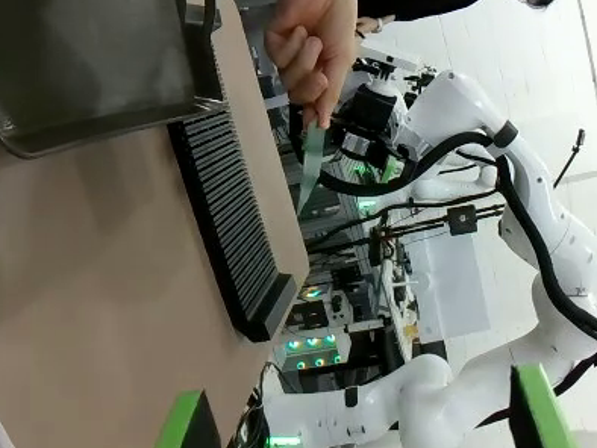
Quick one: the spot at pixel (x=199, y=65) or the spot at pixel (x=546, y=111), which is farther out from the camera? That's the spot at pixel (x=546, y=111).
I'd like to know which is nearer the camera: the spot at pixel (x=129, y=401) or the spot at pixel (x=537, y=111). That would be the spot at pixel (x=129, y=401).
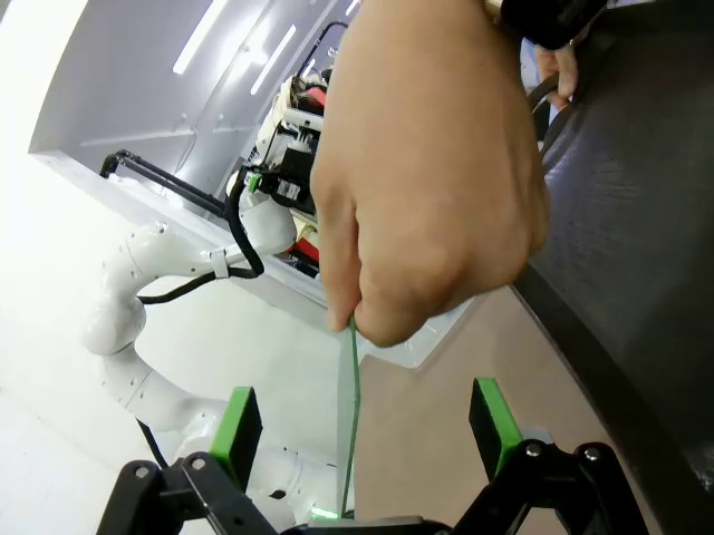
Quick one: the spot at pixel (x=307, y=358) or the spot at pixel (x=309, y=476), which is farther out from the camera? That's the spot at pixel (x=307, y=358).
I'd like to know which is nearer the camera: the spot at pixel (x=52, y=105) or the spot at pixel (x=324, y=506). That would be the spot at pixel (x=324, y=506).
